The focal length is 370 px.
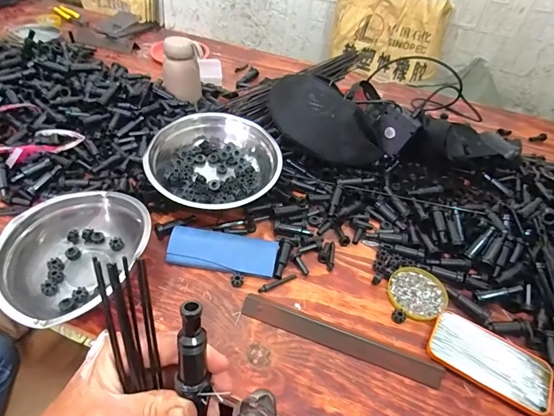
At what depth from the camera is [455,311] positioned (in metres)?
0.54

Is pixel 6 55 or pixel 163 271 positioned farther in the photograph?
pixel 6 55

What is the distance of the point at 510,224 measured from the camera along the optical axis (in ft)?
2.07

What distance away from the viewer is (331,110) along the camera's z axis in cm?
69.1

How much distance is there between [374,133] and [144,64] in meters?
0.68

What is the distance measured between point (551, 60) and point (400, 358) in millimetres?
1714

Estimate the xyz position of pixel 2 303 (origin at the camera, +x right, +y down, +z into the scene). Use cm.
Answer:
(-32.9, 11.4, 44.9)

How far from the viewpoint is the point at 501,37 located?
5.210 feet

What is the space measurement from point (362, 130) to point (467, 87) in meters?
1.10

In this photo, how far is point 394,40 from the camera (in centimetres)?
156.6

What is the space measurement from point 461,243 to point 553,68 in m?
1.51

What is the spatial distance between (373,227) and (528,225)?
0.25m

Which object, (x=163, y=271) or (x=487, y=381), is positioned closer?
(x=487, y=381)

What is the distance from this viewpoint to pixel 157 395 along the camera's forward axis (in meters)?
0.25

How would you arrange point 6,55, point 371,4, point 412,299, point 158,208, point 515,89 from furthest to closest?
point 515,89
point 371,4
point 6,55
point 158,208
point 412,299

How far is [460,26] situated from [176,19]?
1434 millimetres

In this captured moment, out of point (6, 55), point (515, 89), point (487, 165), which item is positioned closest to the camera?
point (487, 165)

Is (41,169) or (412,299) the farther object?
(41,169)

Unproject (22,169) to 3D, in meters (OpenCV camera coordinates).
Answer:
(-0.447, -0.067, 0.658)

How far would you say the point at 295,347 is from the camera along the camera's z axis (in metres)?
0.49

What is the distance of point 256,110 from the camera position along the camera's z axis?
0.85 m

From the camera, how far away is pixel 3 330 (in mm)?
767

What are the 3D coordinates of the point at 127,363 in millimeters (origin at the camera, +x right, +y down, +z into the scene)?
(-104, 108, 261)
